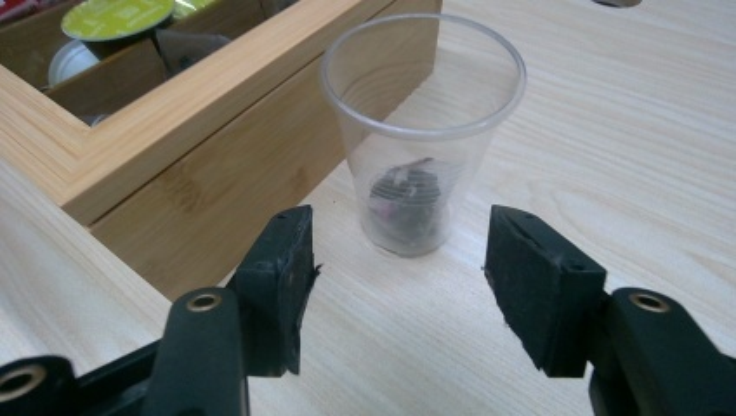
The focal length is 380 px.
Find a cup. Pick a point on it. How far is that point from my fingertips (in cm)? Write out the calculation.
Where the fingertips would meet: at (397, 229), depth ≈ 11.2 cm
Cup: at (422, 73), depth ≈ 17.2 cm
Ahead = object depth − fingertip depth = 17.2 − 11.2 = 6.0 cm
Right of the fingertips ≈ 1.6 cm
Down from the fingertips ≈ -6.8 cm
Total distance = √(ahead² + right² + down²) = √(6.0² + 1.6² + (-6.8)²) = 9.2 cm
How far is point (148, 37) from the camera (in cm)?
18.0
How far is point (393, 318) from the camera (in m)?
0.174
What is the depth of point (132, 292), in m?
0.184
